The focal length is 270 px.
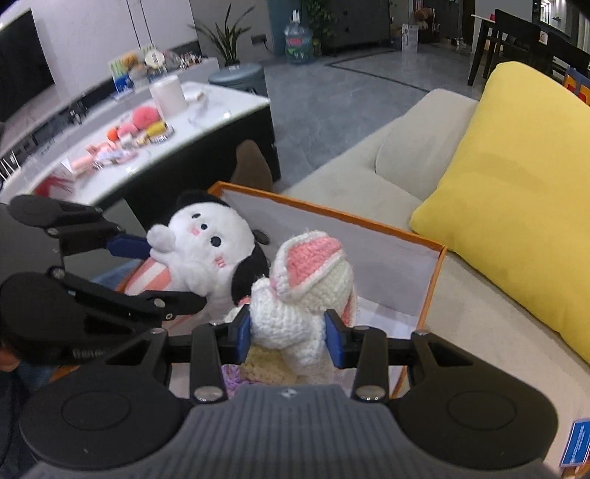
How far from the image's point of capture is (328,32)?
6.934 feet

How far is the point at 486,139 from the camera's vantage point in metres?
0.26

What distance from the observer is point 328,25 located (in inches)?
80.69

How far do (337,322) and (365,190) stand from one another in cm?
35.1

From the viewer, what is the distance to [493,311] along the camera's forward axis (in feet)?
0.81

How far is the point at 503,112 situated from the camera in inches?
9.87

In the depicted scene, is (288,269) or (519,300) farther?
(519,300)

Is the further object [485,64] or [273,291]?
[485,64]

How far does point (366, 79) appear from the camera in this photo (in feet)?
5.90

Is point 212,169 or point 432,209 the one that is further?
point 212,169

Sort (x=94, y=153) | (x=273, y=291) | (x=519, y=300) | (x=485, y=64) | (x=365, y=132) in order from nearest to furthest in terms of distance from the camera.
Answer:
(x=273, y=291), (x=519, y=300), (x=94, y=153), (x=365, y=132), (x=485, y=64)

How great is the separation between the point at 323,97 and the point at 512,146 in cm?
162.3

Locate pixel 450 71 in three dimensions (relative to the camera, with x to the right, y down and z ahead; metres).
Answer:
(1.551, -1.754, 1.977)

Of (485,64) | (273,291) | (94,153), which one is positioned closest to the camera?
(273,291)

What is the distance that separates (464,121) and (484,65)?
2674 millimetres

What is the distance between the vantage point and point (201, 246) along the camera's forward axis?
172mm

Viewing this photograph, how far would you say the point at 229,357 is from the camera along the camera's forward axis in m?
0.09

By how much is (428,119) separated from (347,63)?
2235mm

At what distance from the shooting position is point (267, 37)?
2036mm

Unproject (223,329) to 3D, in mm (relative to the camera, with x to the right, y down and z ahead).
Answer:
(-26, 30, 98)

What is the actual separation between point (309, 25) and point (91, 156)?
98.85 inches

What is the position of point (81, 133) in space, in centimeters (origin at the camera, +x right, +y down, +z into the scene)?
(-140.6, -76.7, 130.5)

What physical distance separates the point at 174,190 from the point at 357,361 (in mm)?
671
